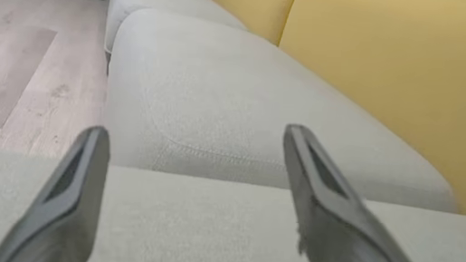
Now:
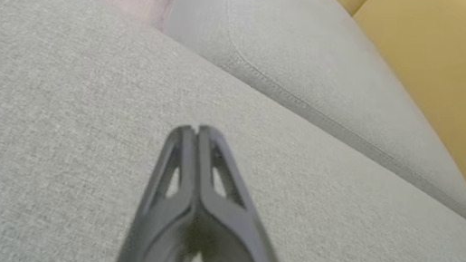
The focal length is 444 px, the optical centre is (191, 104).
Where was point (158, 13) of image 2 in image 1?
[99, 110]
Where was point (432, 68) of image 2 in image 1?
[364, 67]
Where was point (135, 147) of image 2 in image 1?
out of view
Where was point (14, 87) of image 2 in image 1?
out of view
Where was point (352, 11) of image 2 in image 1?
[276, 41]
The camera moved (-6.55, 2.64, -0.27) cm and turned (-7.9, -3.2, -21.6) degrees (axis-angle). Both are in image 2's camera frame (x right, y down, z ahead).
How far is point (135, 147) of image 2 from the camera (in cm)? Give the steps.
In image 1: out of view, so can't triangulate
Depth by eye ≈ 24.1 cm
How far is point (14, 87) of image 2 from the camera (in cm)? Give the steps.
In image 1: out of view, so can't triangulate
Depth by eye ≈ 22.3 cm
